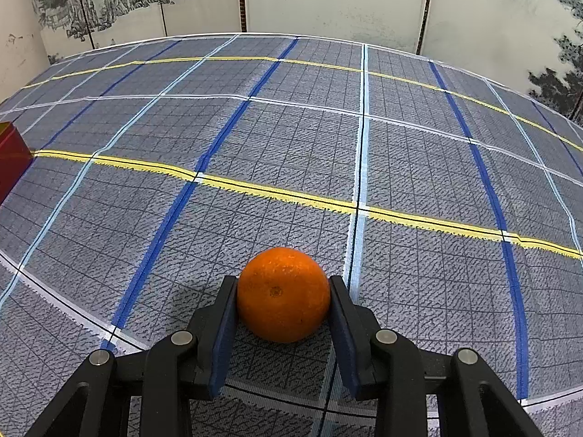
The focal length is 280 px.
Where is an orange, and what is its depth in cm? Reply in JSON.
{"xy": [283, 294], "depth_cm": 9.7}
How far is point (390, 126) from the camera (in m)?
0.21
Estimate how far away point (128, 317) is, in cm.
11.6
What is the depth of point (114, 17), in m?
0.88
